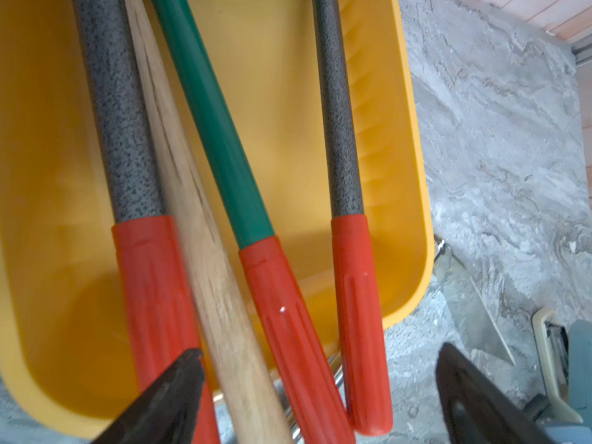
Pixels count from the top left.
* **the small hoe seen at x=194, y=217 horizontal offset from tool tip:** Left: 0.062 m
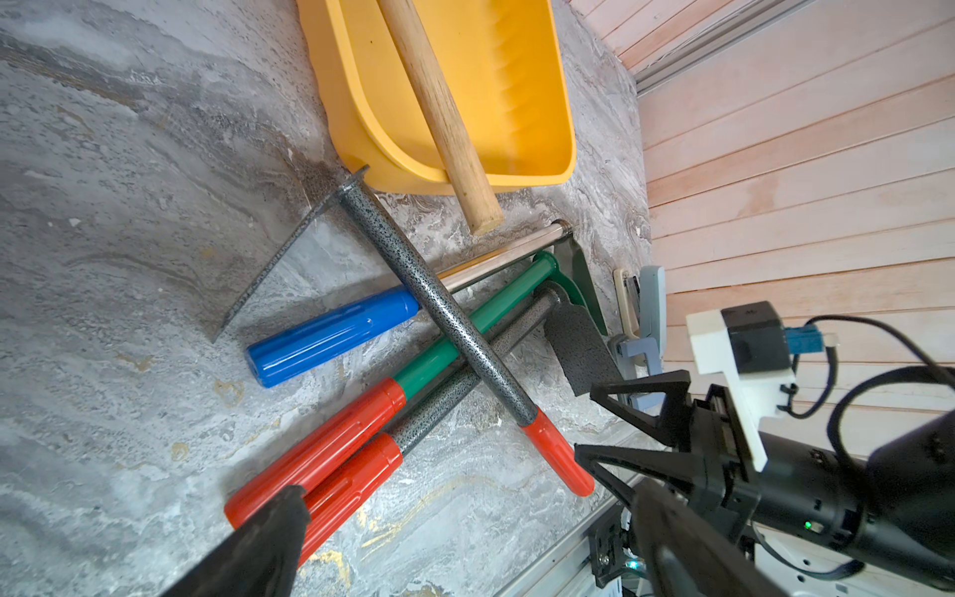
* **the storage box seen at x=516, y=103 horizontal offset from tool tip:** Right: 0.052 m
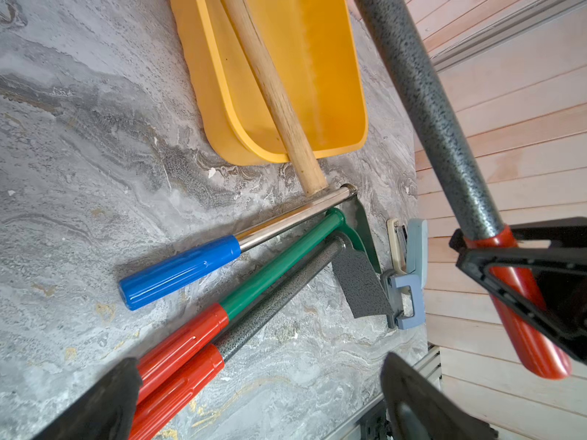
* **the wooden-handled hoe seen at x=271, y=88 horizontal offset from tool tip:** Right: 0.011 m
